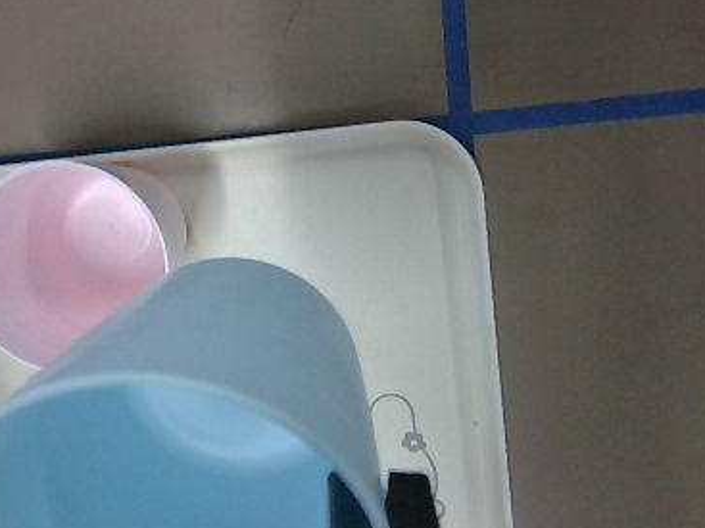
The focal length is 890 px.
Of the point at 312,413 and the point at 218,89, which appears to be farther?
the point at 218,89

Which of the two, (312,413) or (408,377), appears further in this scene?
(408,377)

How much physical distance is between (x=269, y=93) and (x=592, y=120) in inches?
5.51

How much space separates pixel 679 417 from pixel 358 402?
286mm

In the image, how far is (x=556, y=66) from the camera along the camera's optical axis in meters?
0.380

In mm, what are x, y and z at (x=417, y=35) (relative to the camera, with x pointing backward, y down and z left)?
(-377, -98, -28)

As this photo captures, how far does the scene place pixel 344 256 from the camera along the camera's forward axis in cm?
39.7

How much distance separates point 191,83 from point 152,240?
0.233 ft

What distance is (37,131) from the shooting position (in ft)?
1.272

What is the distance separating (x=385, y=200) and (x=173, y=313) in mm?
237

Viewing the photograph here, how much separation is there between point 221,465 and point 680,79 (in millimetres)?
270

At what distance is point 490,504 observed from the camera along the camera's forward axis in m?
0.418

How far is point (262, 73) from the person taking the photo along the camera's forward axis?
1.251 feet

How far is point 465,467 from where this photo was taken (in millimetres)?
416

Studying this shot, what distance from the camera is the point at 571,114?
384 mm

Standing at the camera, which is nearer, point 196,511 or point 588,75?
point 196,511

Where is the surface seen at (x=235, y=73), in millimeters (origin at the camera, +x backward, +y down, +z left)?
(-382, -83, 51)

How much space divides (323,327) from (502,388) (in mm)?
239

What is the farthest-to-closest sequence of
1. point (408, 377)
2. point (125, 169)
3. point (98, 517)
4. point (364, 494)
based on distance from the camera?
point (408, 377)
point (125, 169)
point (98, 517)
point (364, 494)

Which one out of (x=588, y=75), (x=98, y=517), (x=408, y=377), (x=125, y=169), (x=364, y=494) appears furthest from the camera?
(x=408, y=377)

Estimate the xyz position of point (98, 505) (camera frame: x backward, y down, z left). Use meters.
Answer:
(-0.189, 0.051, 0.053)

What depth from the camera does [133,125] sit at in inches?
15.23

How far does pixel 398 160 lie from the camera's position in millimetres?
387
